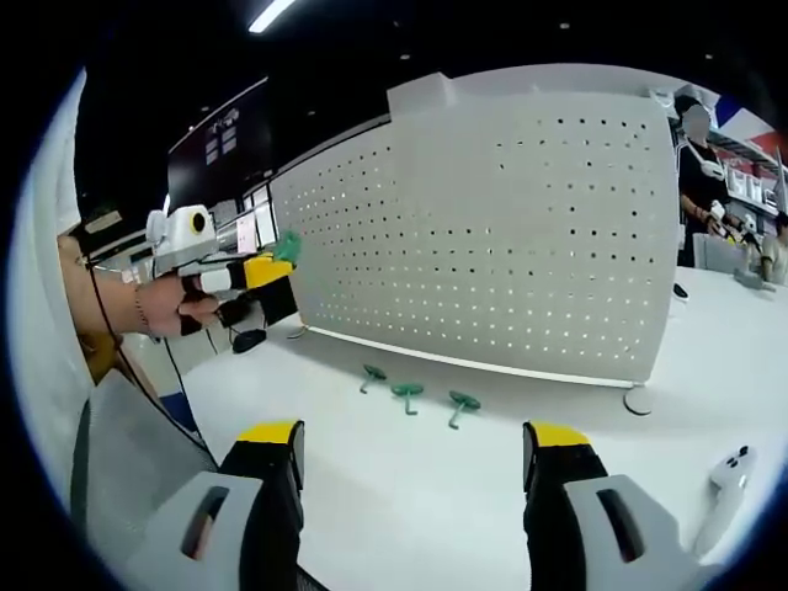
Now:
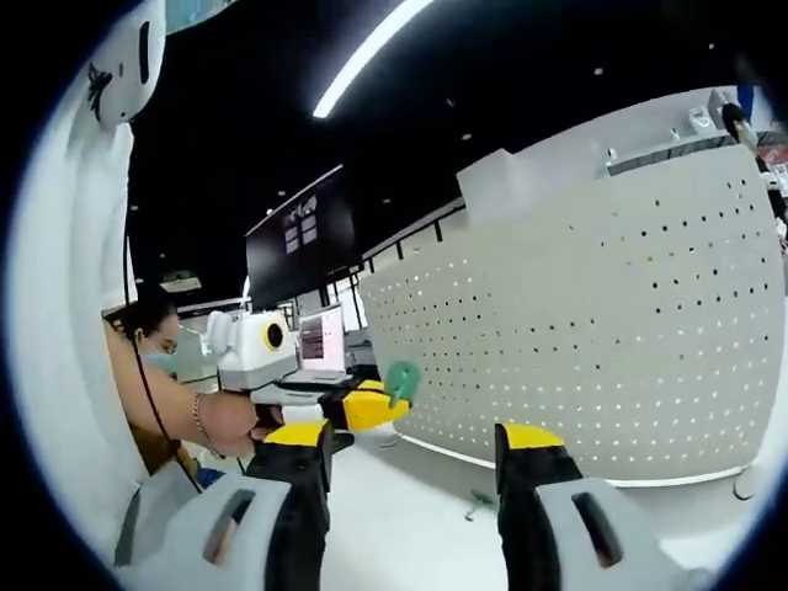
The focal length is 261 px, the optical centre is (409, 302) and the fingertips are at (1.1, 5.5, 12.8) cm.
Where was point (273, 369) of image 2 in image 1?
[197, 250]
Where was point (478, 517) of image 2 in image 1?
[372, 391]
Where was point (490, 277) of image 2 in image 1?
[406, 177]
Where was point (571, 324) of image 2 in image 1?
[474, 231]
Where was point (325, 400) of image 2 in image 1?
[231, 265]
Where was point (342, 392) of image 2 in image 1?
[245, 258]
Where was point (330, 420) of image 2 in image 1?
[234, 277]
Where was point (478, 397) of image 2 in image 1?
[382, 293]
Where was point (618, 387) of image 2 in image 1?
[512, 278]
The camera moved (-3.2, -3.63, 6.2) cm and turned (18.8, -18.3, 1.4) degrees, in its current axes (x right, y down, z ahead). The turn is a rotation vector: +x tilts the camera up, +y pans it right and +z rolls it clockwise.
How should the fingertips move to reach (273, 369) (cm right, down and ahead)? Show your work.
Same point in image 1: (197, 250)
Lens distortion: too large to triangulate
Depth ≈ 20.9 cm
Right of the camera ≈ -12.3 cm
Down from the camera ≈ 6.2 cm
Offset = (right, down, depth) - fingertips = (-12.3, 6.2, 20.9) - (1.1, 5.5, 12.8) = (-13.4, 0.7, 8.1) cm
Would closing now pinch that exact spot? no
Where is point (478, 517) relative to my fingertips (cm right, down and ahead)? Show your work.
Same point in image 1: (372, 391)
Lens distortion: too large to triangulate
Depth ≈ 24.5 cm
Right of the camera ≈ 9.0 cm
Down from the camera ≈ 28.2 cm
Offset = (right, down, depth) - fingertips = (9.0, 28.2, 24.5) - (1.1, 5.5, 12.8) = (7.9, 22.7, 11.7) cm
Would closing now pinch that exact spot? no
